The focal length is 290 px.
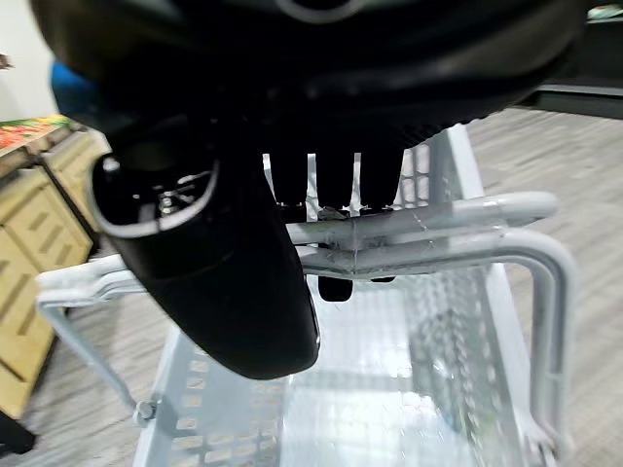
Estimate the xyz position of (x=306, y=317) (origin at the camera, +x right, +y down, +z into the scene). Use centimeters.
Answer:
(-0.1, 2.0, 7.7)

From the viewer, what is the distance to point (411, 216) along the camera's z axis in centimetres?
8.8

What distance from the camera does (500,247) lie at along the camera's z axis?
8.8 centimetres

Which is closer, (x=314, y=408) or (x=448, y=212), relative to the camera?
(x=448, y=212)

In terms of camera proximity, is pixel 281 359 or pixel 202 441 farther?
pixel 202 441

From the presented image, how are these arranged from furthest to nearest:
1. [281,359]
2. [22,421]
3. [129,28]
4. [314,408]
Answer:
[22,421]
[314,408]
[281,359]
[129,28]

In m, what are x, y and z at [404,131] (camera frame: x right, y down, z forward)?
(0.020, -0.024, 0.064)

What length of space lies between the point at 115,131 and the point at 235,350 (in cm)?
5.4

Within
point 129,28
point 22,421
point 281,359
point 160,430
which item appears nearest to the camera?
point 129,28

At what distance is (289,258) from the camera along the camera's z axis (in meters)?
0.069

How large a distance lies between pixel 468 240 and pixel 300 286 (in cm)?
5.2

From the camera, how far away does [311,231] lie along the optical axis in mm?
91

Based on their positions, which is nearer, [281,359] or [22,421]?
[281,359]

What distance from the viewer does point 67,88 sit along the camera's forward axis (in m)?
0.049

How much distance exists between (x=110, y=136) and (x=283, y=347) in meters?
0.060

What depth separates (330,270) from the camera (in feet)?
0.296

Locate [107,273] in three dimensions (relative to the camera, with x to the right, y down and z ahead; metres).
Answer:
(-0.091, 0.014, 0.133)

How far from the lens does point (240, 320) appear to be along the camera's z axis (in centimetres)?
6.8

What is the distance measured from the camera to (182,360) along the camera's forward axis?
0.268m

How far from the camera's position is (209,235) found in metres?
0.056

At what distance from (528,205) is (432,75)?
6.0 centimetres

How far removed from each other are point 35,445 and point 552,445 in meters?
1.337

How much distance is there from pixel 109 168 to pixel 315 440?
1.217 ft
